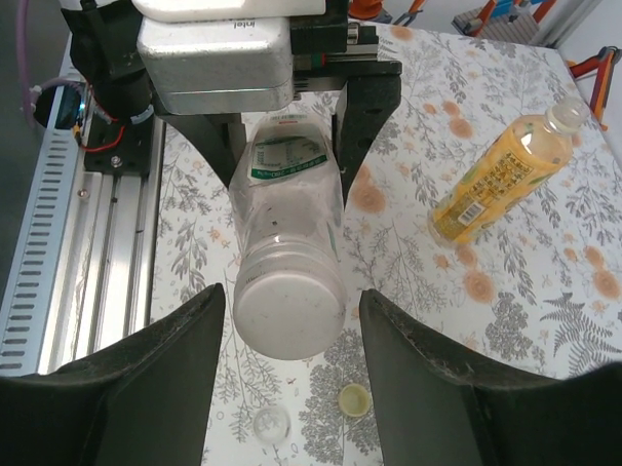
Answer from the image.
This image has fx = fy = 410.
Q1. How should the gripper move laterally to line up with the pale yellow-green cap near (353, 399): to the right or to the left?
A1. right

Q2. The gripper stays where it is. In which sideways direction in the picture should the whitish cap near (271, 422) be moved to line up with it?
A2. right

